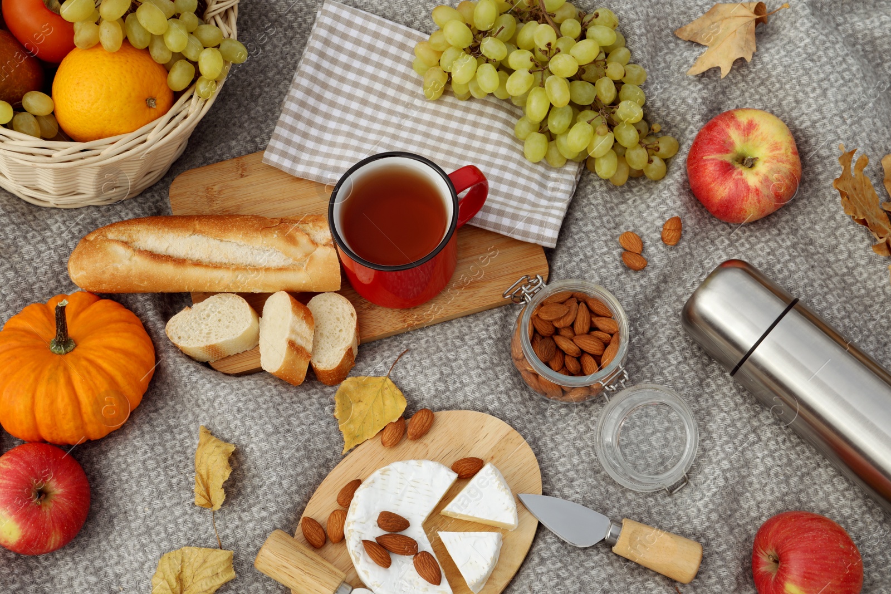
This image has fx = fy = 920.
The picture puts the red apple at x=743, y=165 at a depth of 63.3 centimetres.
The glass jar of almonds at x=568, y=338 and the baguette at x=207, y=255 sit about 25.3 centimetres from each other.
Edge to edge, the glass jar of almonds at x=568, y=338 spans 8.1 centimetres.
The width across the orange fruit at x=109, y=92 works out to 7.1 centimetres.
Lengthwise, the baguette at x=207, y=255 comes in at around 18.1 centimetres.
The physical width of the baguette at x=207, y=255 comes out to 4.9 centimetres.
